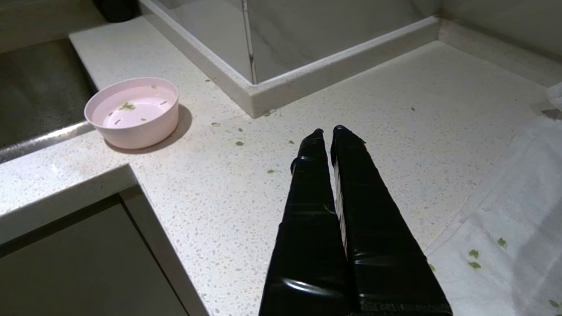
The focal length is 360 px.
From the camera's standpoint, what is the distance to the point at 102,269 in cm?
57.1

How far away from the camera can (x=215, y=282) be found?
0.347 metres

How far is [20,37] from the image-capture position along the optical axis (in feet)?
2.603

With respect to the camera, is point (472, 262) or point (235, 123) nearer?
point (472, 262)

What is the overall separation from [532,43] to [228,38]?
1.623 feet

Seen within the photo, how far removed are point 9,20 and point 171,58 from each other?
0.427 metres

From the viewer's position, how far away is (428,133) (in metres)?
0.482

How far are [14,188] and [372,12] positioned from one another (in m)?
0.559

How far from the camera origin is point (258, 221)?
39.4cm

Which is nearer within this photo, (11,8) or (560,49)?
(560,49)

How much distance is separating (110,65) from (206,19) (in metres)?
0.232

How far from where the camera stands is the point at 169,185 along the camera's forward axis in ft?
1.452

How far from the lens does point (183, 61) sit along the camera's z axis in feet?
2.199

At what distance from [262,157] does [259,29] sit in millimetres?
167

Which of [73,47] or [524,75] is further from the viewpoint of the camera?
[73,47]

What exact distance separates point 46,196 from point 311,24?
40.7 cm

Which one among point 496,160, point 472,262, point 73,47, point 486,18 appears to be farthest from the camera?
point 73,47

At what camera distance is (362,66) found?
0.605 m

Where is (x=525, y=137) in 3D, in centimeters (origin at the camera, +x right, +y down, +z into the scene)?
(33.0, -2.7, 45.8)

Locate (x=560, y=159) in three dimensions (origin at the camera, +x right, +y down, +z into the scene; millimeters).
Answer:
(347, 2, 418)

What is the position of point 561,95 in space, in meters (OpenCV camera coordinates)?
(0.388, -0.087, 0.464)

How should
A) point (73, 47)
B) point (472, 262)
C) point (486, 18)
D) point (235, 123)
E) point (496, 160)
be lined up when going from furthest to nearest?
1. point (73, 47)
2. point (486, 18)
3. point (235, 123)
4. point (496, 160)
5. point (472, 262)

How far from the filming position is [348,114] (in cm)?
52.6
